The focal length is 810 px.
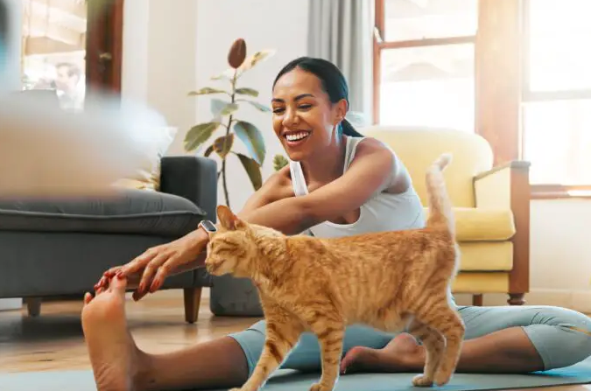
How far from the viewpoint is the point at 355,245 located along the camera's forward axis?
1490 millimetres

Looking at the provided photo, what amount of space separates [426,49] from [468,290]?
1918 mm

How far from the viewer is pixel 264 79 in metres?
5.25

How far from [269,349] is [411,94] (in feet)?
12.4

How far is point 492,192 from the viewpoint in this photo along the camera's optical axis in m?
3.87

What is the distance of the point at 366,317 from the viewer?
4.88 feet

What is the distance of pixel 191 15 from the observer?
5534 mm

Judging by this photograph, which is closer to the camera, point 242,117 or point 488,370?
point 488,370

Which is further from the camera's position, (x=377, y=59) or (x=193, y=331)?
(x=377, y=59)

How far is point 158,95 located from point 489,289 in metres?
2.55

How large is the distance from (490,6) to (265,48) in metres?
1.47

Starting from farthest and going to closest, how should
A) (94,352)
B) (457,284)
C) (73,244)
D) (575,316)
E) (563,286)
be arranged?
(563,286)
(457,284)
(73,244)
(575,316)
(94,352)

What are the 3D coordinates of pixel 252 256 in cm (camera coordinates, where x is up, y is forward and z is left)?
(-11, 144, 8)

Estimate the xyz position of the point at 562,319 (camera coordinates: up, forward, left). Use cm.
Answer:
(-28, 177, -60)

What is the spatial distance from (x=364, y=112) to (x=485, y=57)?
778 millimetres

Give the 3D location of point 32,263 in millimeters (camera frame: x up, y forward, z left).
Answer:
(-223, 2668, 855)

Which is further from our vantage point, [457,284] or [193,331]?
[457,284]

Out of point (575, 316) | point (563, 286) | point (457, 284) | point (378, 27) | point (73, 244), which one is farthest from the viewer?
point (378, 27)

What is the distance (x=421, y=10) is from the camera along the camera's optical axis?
5.04m

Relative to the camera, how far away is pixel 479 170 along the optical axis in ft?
13.9

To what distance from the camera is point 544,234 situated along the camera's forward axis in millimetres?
4445

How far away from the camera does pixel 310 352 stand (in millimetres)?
1780

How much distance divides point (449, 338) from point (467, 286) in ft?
7.04
